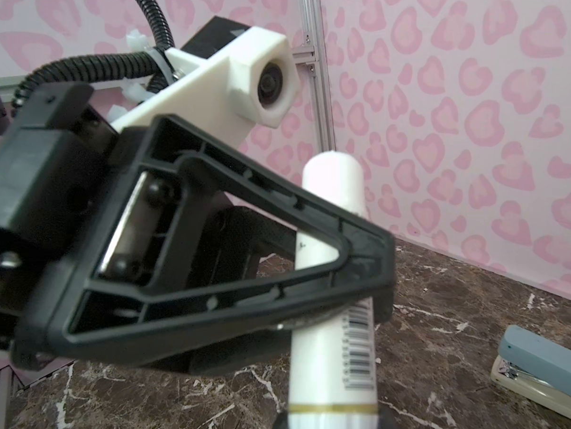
After rotating the image 360 degrees, is the white glue stick @ [333, 418] on the right or left of the blue stapler @ [539, 369]?
left
After a pan to centre the blue stapler @ [539, 369] that goes twice as far as needed, on which side of centre does the blue stapler @ [539, 369] end up, left or right?
left
Making a collage where they overlap and the real depth order is kept, which of the white glue stick @ [333, 418] or the blue stapler @ [539, 369] goes in front?
the white glue stick
